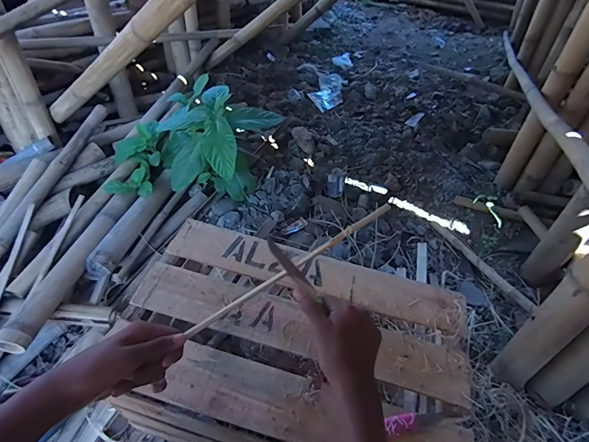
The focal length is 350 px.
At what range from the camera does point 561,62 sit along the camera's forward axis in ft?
4.041

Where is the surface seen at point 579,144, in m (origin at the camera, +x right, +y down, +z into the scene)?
(0.645, -0.173, 0.783)

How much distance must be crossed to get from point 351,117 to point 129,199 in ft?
4.085

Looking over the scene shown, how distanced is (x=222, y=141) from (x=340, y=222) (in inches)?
21.22

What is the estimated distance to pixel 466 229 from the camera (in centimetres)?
136.9

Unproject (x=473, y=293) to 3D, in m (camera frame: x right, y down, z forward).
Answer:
(0.598, 0.242, 1.156)

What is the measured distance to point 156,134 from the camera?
4.158ft

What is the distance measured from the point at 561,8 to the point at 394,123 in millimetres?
1036

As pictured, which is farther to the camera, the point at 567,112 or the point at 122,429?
the point at 567,112

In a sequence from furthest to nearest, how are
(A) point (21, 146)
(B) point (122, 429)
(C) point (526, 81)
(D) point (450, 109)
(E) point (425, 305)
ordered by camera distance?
(D) point (450, 109) > (C) point (526, 81) > (A) point (21, 146) > (B) point (122, 429) > (E) point (425, 305)

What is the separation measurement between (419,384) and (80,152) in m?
1.291

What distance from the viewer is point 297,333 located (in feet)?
1.964

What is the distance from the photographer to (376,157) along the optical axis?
1651 millimetres

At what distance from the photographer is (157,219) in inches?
46.05

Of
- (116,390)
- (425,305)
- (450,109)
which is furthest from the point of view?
(450,109)

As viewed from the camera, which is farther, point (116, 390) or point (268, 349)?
point (268, 349)

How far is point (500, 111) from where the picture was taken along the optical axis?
2.016 meters

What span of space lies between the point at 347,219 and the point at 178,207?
645 mm

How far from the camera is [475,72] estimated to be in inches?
96.20

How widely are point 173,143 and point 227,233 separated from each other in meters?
0.731

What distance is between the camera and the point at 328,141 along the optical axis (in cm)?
173.6

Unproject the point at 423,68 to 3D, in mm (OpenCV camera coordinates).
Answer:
(923, -1092, 2476)

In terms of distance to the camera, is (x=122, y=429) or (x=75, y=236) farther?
(x=75, y=236)
